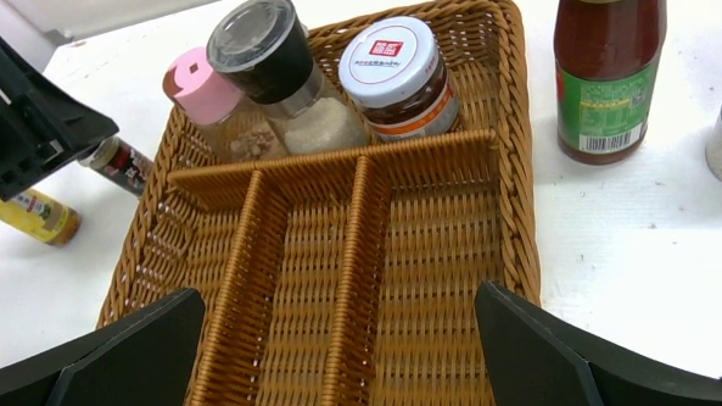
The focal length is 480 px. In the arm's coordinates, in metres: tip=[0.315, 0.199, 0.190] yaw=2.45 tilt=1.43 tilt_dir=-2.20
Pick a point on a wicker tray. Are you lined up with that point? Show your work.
Wicker tray: at (340, 402)
Going straight down, the gripper lands at: (456, 399)
Error right in the picture ≈ -0.054 m
Error up in the picture ≈ -0.005 m
Picture right, in the arm's axes = (cos(yaw), sin(yaw)) = (cos(2.45), sin(2.45)) = (-0.770, 0.638)
Picture up, in the arm's axes = (-sin(yaw), cos(yaw)) = (-0.638, -0.770)
Move = error right × picture right + error up × picture up = -0.054 × (-0.770, 0.638) + (-0.005) × (-0.638, -0.770) = (0.045, -0.031) m
New position = tip + move = (0.315, 0.199) + (0.045, -0.031) = (0.360, 0.168) m
Length of the move = √(0.045² + (-0.031)²) = 0.055 m
Lined up (within 0.02 m)? 0.055 ≥ 0.02, so no
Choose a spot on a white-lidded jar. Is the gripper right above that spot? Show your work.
White-lidded jar: at (393, 73)
Going straight down, the gripper lands at: (456, 399)
Error right in the picture ≈ 0.006 m (as if seen from straight overhead; perspective puts the point's pixel left of the landing spot)
Error up in the picture ≈ 0.161 m
Picture right, in the arm's axes = (cos(yaw), sin(yaw)) = (cos(2.45), sin(2.45)) = (-0.770, 0.638)
Picture up, in the arm's axes = (-sin(yaw), cos(yaw)) = (-0.638, -0.770)
Move = error right × picture right + error up × picture up = 0.006 × (-0.770, 0.638) + 0.161 × (-0.638, -0.770) = (-0.107, -0.120) m
New position = tip + move = (0.315, 0.199) + (-0.107, -0.120) = (0.208, 0.079) m
Length of the move = √((-0.107)² + (-0.120)²) = 0.161 m
Lined up (within 0.02 m)? 0.161 ≥ 0.02, so no
